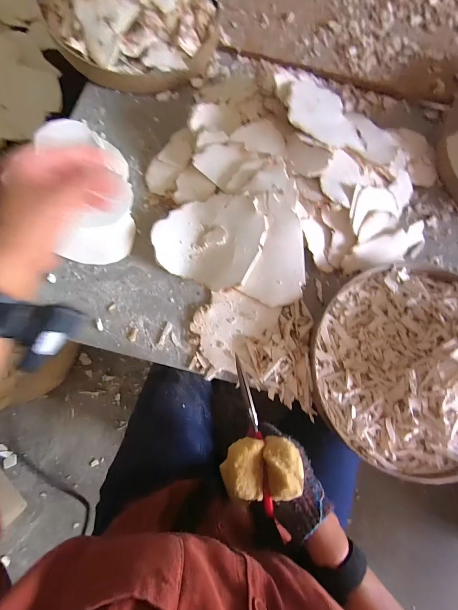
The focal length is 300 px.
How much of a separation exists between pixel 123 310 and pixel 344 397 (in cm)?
35.1

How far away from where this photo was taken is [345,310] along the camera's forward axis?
17.24 inches

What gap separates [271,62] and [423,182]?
1.188 ft

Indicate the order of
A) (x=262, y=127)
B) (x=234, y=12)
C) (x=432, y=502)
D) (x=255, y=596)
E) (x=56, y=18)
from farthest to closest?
1. (x=432, y=502)
2. (x=234, y=12)
3. (x=56, y=18)
4. (x=262, y=127)
5. (x=255, y=596)

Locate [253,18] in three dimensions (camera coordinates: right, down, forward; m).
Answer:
(0.052, -0.537, 0.621)

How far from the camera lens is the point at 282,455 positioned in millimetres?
298

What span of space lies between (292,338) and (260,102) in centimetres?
40.7

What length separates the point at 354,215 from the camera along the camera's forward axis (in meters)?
0.458

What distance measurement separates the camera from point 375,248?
471 mm

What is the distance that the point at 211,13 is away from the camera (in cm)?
57.3

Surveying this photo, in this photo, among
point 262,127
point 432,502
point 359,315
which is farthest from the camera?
point 432,502

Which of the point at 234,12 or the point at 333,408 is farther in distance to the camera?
the point at 234,12

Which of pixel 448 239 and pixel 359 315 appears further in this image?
pixel 448 239

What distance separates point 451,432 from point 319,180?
40.1cm

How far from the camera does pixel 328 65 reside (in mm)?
586

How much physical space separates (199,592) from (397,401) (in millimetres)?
325

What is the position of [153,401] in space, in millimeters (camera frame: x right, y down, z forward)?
(-127, 167, 508)

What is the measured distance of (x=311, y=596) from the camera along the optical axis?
8.65 inches

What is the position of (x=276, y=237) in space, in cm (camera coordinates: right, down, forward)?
(7.4, -9.8, 45.6)

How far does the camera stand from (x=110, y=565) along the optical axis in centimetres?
19.1

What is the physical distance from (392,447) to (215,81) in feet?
2.243

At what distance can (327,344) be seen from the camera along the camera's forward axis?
429 millimetres

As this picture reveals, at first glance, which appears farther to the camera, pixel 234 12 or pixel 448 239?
pixel 234 12
